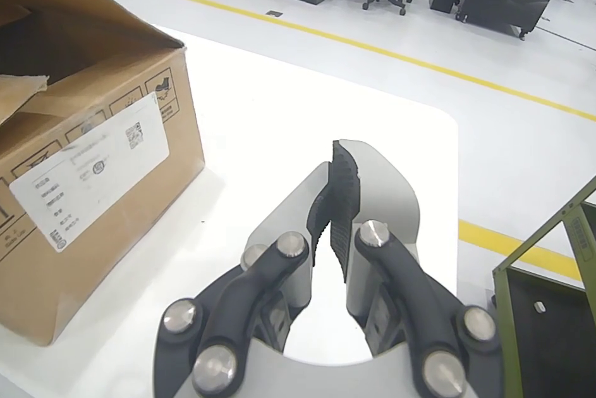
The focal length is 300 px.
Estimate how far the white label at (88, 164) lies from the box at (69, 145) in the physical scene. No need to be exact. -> 1 inch
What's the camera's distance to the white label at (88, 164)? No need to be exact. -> 9 inches
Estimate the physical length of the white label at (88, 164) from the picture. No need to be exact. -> 5 inches
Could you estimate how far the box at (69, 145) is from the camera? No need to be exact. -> 8 inches
